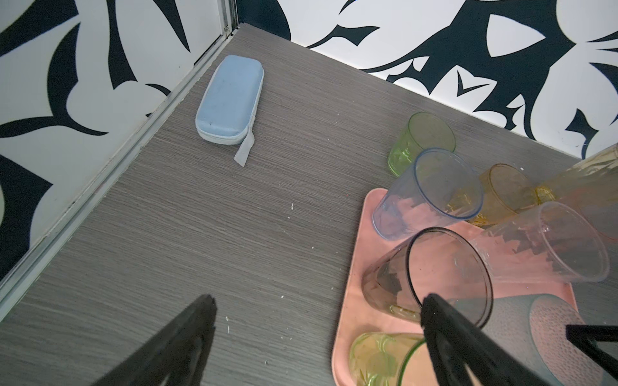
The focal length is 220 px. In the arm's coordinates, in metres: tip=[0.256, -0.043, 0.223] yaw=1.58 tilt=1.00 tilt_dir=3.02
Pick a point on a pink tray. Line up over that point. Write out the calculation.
Pink tray: at (361, 319)
Going straight down, the gripper lands at: (280, 314)
Error right in the picture ≈ 0.108 m
Error up in the picture ≈ -0.006 m
Picture right, in the arm's axes = (cos(yaw), sin(yaw)) = (cos(1.58), sin(1.58)) = (-0.009, 1.000)
Picture up, in the arm's axes = (-sin(yaw), cos(yaw)) = (-1.000, -0.009)
Move = error right × picture right + error up × picture up = 0.108 × (-0.009, 1.000) + (-0.006) × (-1.000, -0.009) = (0.005, 0.108) m
Goal = tip + move = (0.256, -0.043) + (0.005, 0.108) = (0.261, 0.065) m
Length of the move = √(0.005² + 0.108²) = 0.108 m
Lined up before the move (within 0.02 m)? 0.108 ≥ 0.02, so no
